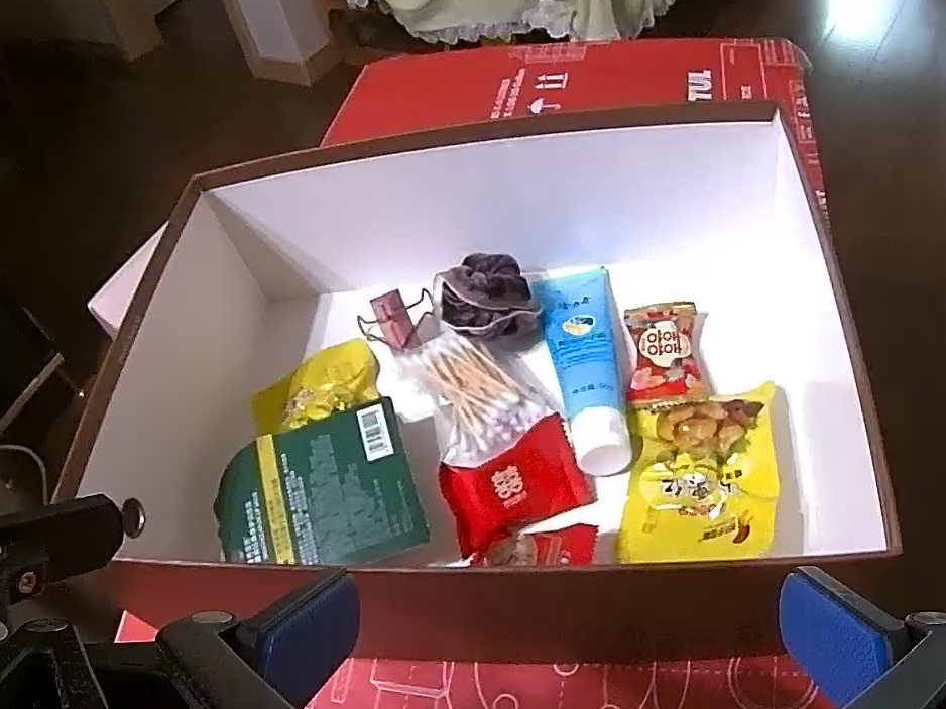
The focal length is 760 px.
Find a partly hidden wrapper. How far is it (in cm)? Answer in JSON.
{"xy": [326, 491], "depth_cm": 36.2}
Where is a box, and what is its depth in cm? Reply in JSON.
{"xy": [270, 259], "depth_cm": 46.0}
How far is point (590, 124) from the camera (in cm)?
37.8
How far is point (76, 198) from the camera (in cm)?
180.0
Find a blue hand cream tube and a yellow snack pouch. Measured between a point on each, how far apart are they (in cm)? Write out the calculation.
Blue hand cream tube: at (578, 323), depth ≈ 42.4 cm
Yellow snack pouch: at (702, 500), depth ≈ 35.3 cm
Difference in the image plane ≈ 10.7 cm
Depth difference = 42.4 − 35.3 = 7.1 cm
Distance = √(difference in the image plane² + depth difference²) = √(10.7² + 7.1²) = 12.8 cm
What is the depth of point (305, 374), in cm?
44.4
